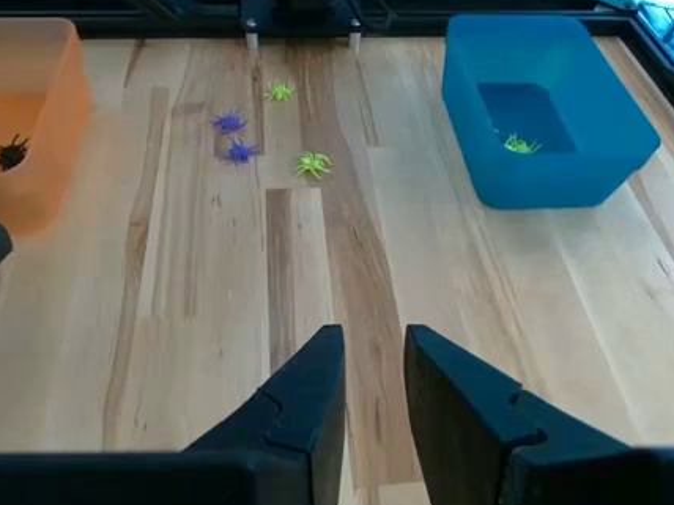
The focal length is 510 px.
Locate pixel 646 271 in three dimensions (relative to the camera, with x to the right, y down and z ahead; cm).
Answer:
(23.5, 1.4, 38.7)

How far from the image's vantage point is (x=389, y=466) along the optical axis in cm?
29.1

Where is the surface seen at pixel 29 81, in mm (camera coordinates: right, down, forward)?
(-276, -154, 453)

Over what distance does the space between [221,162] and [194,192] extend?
0.039m

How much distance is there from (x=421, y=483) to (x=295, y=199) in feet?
0.748

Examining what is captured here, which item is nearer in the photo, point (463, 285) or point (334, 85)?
point (463, 285)

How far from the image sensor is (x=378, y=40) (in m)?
0.555

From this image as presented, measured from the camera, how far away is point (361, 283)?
0.365 m

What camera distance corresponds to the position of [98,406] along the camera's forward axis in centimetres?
30.1

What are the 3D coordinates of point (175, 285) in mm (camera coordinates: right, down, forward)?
(-113, 23, 355)

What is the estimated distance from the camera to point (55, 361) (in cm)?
31.6

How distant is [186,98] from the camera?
1.566 ft

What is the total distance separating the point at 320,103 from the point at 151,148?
0.160 meters

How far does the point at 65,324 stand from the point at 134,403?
76 millimetres

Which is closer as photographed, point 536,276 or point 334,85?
point 536,276

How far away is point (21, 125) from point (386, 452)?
403mm

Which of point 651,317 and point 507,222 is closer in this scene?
point 651,317

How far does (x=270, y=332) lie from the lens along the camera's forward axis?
0.338 m

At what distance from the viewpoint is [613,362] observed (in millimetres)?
339

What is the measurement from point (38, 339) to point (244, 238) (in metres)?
0.152

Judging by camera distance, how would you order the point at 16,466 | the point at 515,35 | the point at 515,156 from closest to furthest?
the point at 16,466 < the point at 515,156 < the point at 515,35

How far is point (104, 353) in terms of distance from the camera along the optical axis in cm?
32.1

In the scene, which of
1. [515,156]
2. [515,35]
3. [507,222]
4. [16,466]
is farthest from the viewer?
[515,35]
